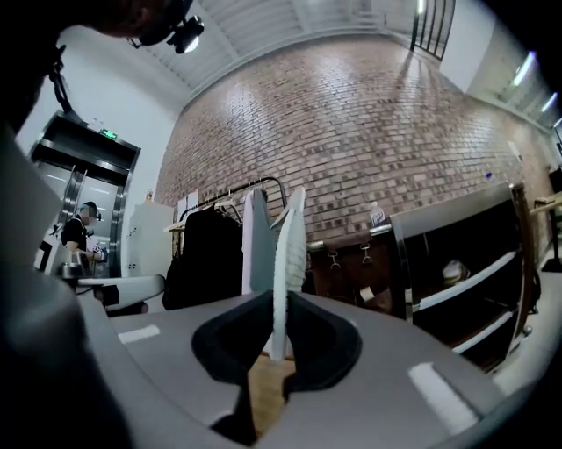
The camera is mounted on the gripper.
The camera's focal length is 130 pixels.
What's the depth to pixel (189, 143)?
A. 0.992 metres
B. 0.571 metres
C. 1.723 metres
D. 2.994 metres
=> C
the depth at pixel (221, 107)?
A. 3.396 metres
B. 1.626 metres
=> B
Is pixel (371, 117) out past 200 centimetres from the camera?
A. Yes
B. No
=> B
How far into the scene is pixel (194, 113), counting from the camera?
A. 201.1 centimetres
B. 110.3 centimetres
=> A
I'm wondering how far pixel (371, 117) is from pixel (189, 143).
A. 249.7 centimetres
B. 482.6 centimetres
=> A
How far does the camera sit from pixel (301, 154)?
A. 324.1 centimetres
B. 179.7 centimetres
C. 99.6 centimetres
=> C
